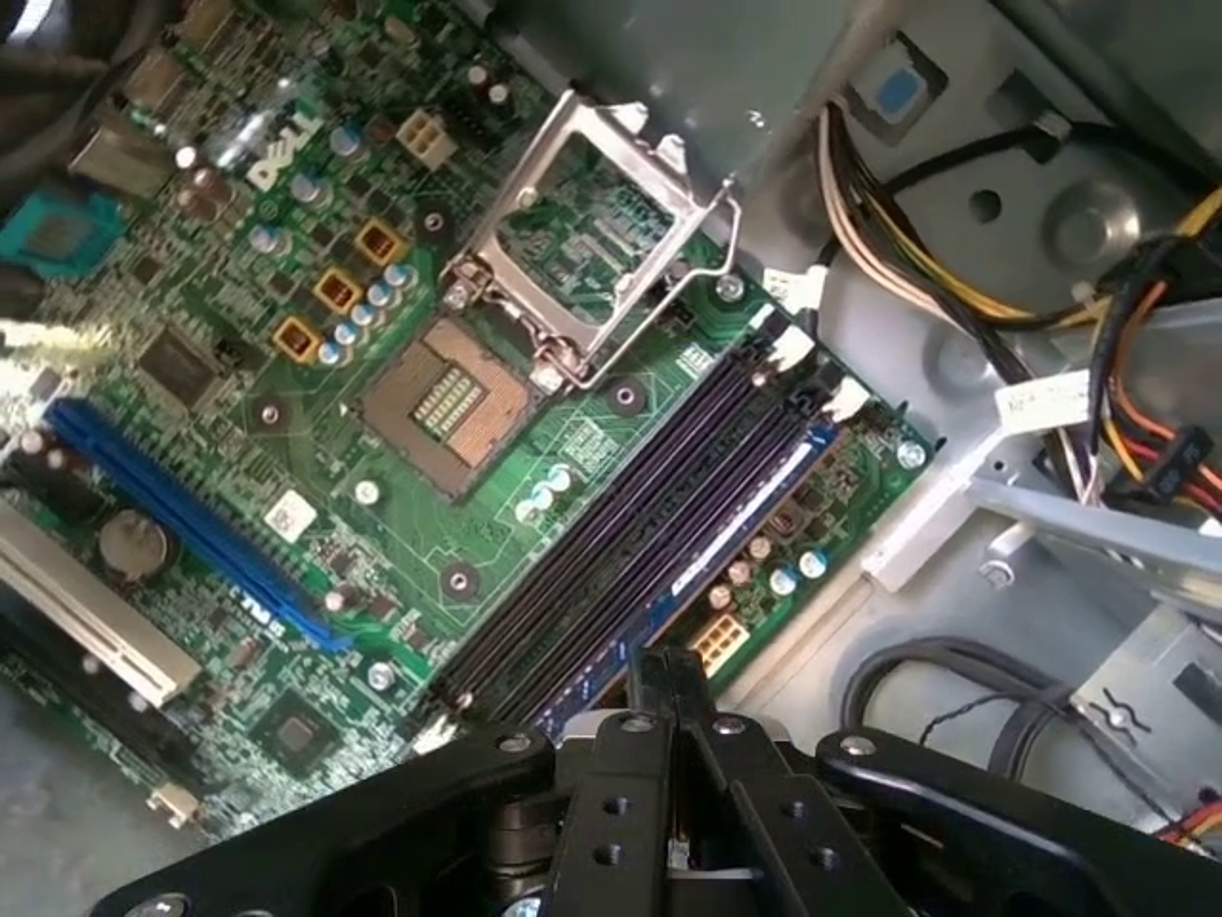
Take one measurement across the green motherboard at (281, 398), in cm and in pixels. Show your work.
True size ≈ 24.2 cm
Opposite edges: (39, 700), (535, 84)
Apparent size = √((535 - 39)² + (700 - 84)²) = 791 px
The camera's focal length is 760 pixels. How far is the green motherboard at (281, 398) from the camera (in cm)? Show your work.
Depth = focal length × true size / apparent size = 760 × 24.2 / 791 = 23.3 cm
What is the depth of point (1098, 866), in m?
0.08
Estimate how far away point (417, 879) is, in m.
0.09
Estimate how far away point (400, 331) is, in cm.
22.0
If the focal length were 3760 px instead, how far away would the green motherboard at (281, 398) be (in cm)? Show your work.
Depth = focal length × true size / apparent size = 3760 × 24.2 / 791 = 115.0 cm
